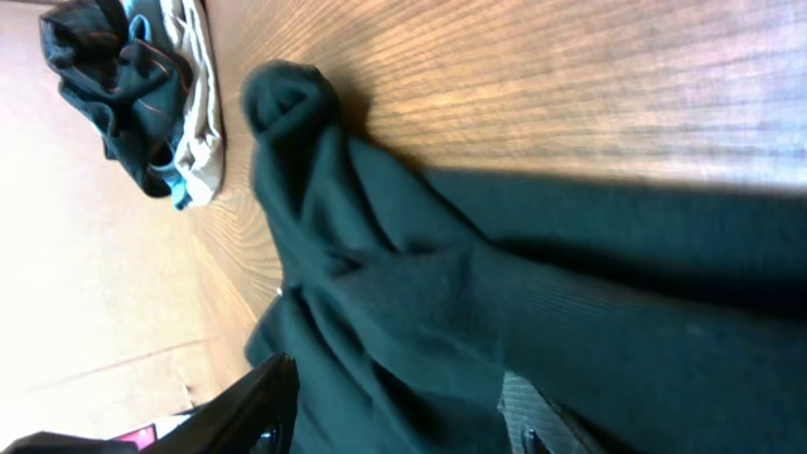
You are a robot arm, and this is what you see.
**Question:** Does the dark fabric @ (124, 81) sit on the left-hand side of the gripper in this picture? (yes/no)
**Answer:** Yes

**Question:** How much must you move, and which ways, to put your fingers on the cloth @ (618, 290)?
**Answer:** Roughly 4.4 centimeters right, 2.5 centimeters up and 0.2 centimeters back.

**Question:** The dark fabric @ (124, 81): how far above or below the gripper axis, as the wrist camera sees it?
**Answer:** 3.5 centimeters up in the wrist view.

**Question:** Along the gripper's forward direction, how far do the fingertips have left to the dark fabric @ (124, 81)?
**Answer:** 34.7 centimeters forward.

